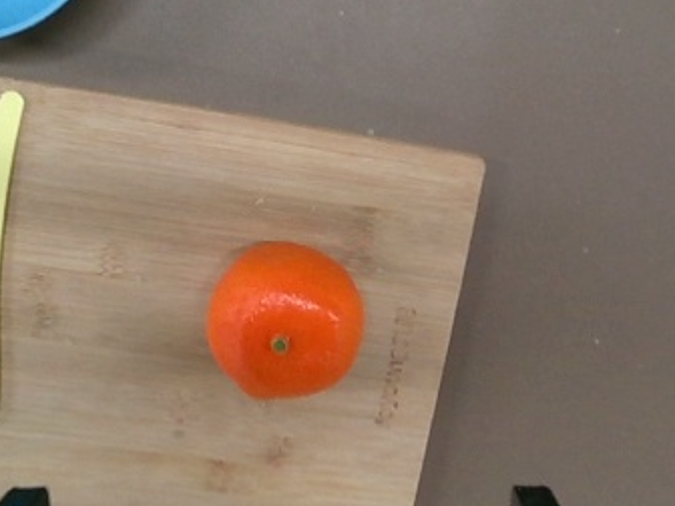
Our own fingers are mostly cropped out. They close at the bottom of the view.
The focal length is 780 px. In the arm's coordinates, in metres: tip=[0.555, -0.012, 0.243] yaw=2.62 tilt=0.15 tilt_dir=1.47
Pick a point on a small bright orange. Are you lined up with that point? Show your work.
Small bright orange: pixel (288, 312)
Spot straight below the gripper: (281, 235)
Error right in the image ≈ 0.001 m
Error up in the image ≈ -0.025 m
Image right, in the arm's axes = (cos(yaw), sin(yaw)) = (cos(2.62), sin(2.62)) = (-0.867, 0.498)
Image up, in the arm's axes = (-sin(yaw), cos(yaw)) = (-0.498, -0.867)
Move = error right * image right + error up * image up = 0.001 * (-0.867, 0.498) + (-0.025) * (-0.498, -0.867) = (0.012, 0.022) m
New position = tip + move = (0.555, -0.012) + (0.012, 0.022) = (0.567, 0.010) m
Distance to move = sqrt(0.012^2 + 0.022^2) = 0.025 m
Lined up (within 0.02 m)? 0.025 >= 0.02, so no
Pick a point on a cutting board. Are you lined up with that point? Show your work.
Cutting board: pixel (139, 195)
Spot straight below the gripper: (281, 235)
Error right in the image ≈ -0.070 m
Error up in the image ≈ 0.018 m
Image right, in the arm's axes = (cos(yaw), sin(yaw)) = (cos(2.62), sin(2.62)) = (-0.867, 0.498)
Image up, in the arm's axes = (-sin(yaw), cos(yaw)) = (-0.498, -0.867)
Move = error right * image right + error up * image up = -0.070 * (-0.867, 0.498) + 0.018 * (-0.498, -0.867) = (0.052, -0.050) m
New position = tip + move = (0.555, -0.012) + (0.052, -0.050) = (0.607, -0.062) m
Distance to move = sqrt(0.052^2 + (-0.050)^2) = 0.072 m
Lined up (within 0.02 m)? 0.072 >= 0.02, so no
